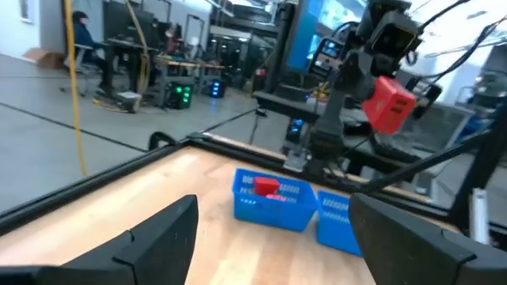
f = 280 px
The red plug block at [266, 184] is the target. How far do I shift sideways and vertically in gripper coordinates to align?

right by 0.025 meters, then down by 0.174 meters

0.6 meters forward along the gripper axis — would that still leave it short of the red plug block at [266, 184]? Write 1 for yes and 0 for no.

0

